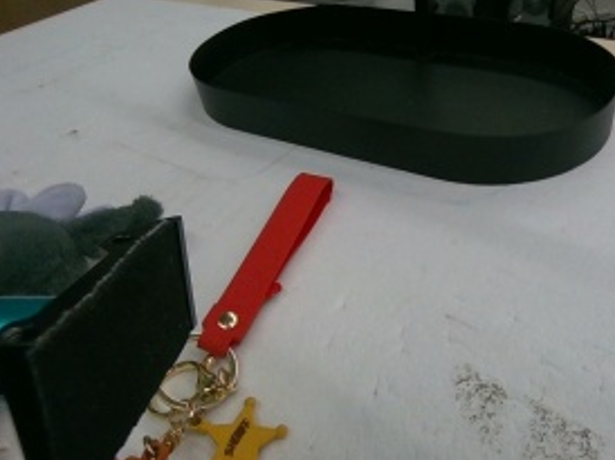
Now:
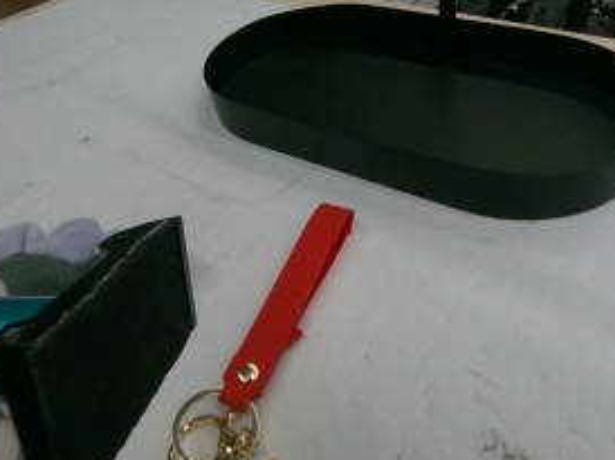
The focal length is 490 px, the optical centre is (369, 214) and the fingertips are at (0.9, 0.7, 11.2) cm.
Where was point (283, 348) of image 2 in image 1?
[263, 301]
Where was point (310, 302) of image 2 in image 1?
[289, 260]
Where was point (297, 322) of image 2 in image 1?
[276, 277]
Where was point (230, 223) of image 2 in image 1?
[213, 197]
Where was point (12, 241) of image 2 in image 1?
out of view
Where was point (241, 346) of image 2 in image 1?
[221, 297]
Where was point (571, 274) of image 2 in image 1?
[542, 229]
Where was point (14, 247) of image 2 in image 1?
out of view
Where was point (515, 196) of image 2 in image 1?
[488, 162]
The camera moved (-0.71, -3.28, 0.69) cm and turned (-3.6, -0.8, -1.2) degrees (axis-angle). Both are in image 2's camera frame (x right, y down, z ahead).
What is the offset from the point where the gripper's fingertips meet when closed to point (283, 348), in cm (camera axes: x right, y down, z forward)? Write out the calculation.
Match in image 1: (263, 301)
Lens distortion: small
With the camera's turn undone = (263, 301) rotated by (3.6, 0.8, 1.2) degrees = (270, 267)
Shift in y = 267 - 348 = -81 px
Pixels from centre = 267 - 214 = 53 px
Depth = (focal length * move down - pixels from centre * move ahead) / shift = (490 * (-3.28) - 53 * 0.69) / (-81) = (-1607.2 - 36.57) / (-81) = -1643.77 / (-81) = 20.3 cm
Right of the camera = (x - centre x) * depth / focal length = (283 - 369) * 20.3 / 490 = -3.6 cm
Down from the camera = (y - centre y) * depth / focal length = (348 - 214) * 20.3 / 490 = 5.6 cm
Offset = (right, down, depth) - fingertips = (-3.6, 5.6, 20.3) - (0.9, 0.7, 11.2) = (-4.5, 4.9, 9.1) cm
Would the fingertips close on that exact spot? no
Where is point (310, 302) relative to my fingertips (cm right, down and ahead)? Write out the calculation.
Match in image 1: (289, 260)
Lens distortion: small
With the camera's turn undone = (289, 260) rotated by (3.6, 0.8, 1.2) degrees = (296, 227)
Shift in y = 227 - 302 = -75 px
Pixels from centre = 227 - 214 = 13 px
Depth = (focal length * move down - pixels from centre * move ahead) / shift = (490 * (-3.28) - 13 * 0.69) / (-75) = (-1607.2 - 8.97) / (-75) = -1616.17 / (-75) = 21.5 cm
Right of the camera = (x - centre x) * depth / focal length = (310 - 369) * 21.5 / 490 = -2.6 cm
Down from the camera = (y - centre y) * depth / focal length = (302 - 214) * 21.5 / 490 = 3.9 cm
Offset = (right, down, depth) - fingertips = (-2.6, 3.9, 21.5) - (0.9, 0.7, 11.2) = (-3.5, 3.2, 10.3) cm
Would the fingertips close on that exact spot? no
